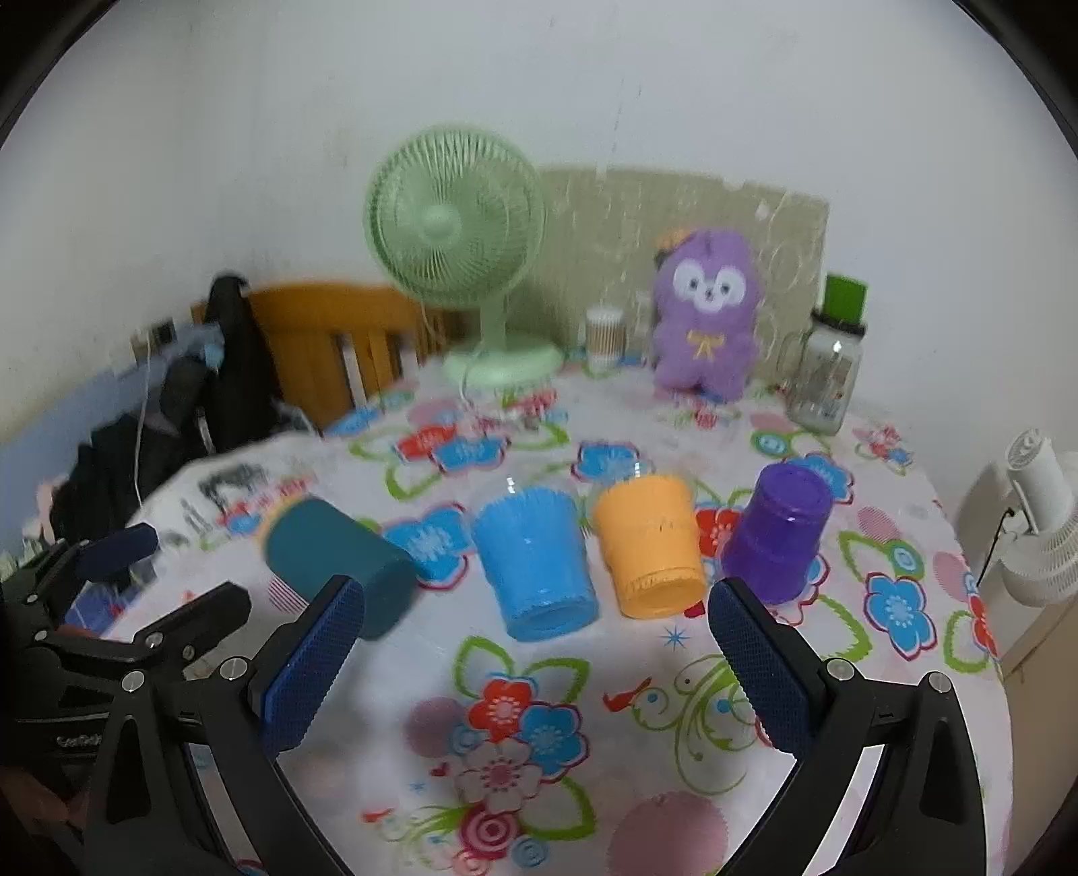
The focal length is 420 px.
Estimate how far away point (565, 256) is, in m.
0.56
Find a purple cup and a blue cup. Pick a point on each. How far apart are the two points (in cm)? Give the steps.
Purple cup: pixel (773, 546), depth ≈ 21.8 cm
Blue cup: pixel (529, 540), depth ≈ 22.4 cm
Gap across the image ≈ 14.7 cm
Depth gap = 22.4 − 21.8 = 0.6 cm
Distance = √(gap across the image² + depth gap²) = √(14.7² + 0.6²) = 14.7 cm
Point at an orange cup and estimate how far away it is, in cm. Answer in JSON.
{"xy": [645, 521], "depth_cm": 23.3}
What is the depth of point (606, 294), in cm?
57.2
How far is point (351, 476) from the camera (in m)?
0.37
